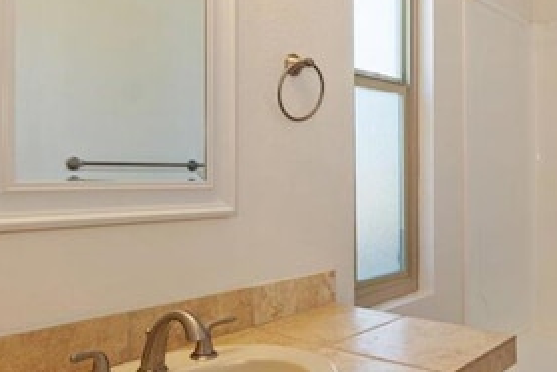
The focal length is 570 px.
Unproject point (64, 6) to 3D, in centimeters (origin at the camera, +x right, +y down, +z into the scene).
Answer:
(-39, -34, 116)

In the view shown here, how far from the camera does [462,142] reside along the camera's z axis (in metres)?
2.29

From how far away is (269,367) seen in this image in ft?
3.85

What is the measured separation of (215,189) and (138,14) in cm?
42

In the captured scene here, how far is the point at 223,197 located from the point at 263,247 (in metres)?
0.19

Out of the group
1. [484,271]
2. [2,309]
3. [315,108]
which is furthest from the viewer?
[484,271]

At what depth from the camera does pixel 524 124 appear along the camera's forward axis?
9.05 ft

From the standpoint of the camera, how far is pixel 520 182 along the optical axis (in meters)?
2.72

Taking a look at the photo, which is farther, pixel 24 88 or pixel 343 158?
pixel 343 158

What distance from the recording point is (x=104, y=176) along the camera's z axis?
121 cm

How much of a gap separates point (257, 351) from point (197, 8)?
0.78m

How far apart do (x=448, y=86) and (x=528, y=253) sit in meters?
1.14

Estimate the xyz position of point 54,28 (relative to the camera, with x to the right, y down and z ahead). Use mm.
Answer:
(-405, -295, 1143)

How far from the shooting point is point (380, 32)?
206cm

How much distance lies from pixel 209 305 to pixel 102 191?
364 millimetres

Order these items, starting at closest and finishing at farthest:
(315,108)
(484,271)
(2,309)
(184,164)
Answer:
(2,309) → (184,164) → (315,108) → (484,271)

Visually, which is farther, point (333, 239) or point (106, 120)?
point (333, 239)

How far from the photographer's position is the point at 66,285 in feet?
3.80

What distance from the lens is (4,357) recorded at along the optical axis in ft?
3.53

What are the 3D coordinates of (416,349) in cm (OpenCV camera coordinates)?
(30, 35, 119)

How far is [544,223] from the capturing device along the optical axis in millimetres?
2823

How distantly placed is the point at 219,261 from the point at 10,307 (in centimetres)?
45

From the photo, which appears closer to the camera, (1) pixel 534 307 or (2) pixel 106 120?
(2) pixel 106 120
